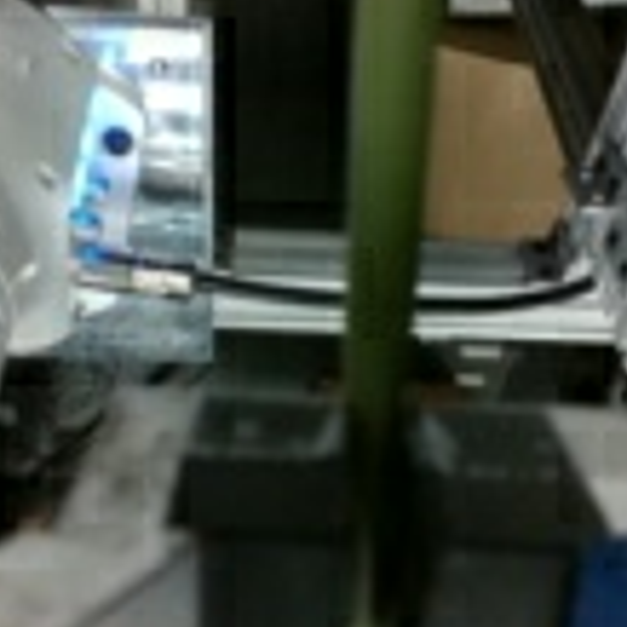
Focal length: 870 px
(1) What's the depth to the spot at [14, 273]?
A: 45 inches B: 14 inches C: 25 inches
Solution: B
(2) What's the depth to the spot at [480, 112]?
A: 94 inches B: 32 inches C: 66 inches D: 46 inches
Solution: D
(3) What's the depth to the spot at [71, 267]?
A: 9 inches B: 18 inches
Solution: B
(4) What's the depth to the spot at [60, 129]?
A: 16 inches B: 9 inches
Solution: A
